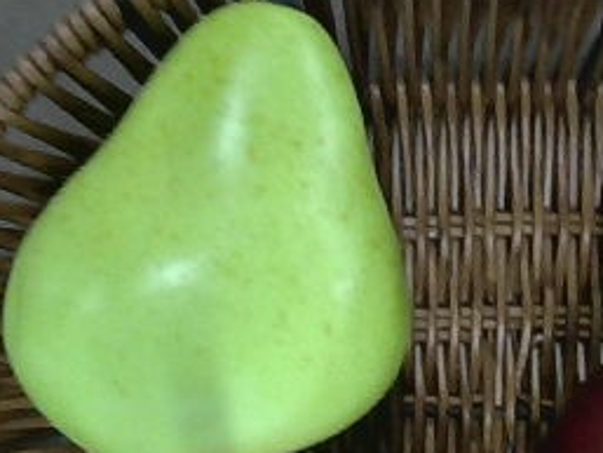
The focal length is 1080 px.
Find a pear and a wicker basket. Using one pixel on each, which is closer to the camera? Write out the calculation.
Pear: pixel (205, 313), depth ≈ 18.6 cm
Wicker basket: pixel (482, 17), depth ≈ 22.6 cm
Depths: 18.6 < 22.6
Closer: pear
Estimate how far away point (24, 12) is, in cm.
24.1
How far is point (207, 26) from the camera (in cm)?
20.1
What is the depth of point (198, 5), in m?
0.209
